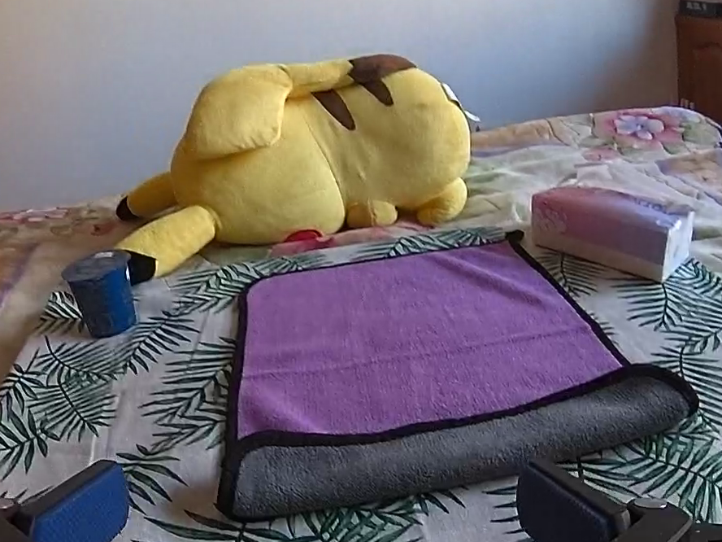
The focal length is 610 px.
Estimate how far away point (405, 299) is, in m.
0.532
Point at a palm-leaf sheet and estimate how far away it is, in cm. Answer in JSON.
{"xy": [127, 364], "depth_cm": 50.0}
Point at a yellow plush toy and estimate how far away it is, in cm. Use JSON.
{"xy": [321, 152], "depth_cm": 72.2}
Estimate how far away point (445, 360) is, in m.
0.440
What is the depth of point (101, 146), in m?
1.681
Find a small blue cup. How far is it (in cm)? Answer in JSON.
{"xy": [101, 295], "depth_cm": 52.6}
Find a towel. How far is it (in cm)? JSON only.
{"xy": [419, 339], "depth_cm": 46.9}
